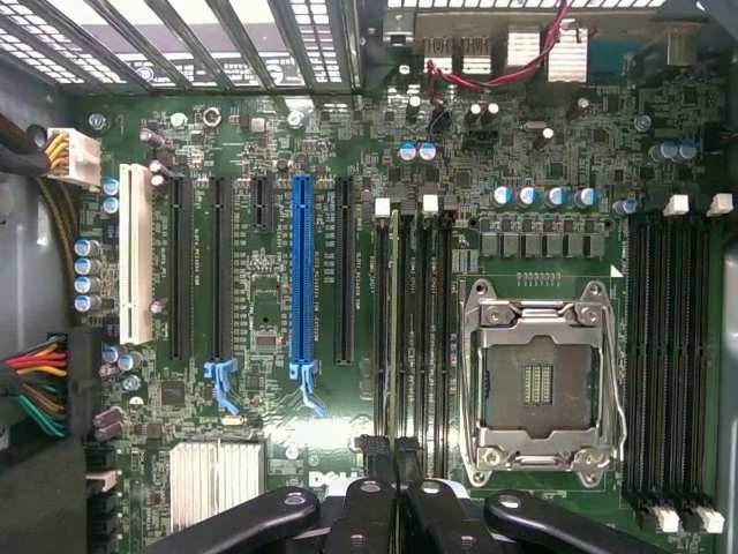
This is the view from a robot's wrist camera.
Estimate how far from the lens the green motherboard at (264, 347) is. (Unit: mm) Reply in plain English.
The depth is 227 mm.
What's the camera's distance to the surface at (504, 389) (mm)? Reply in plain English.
222 mm.
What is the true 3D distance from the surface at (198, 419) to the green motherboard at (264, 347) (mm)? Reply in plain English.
Estimated: 50 mm.
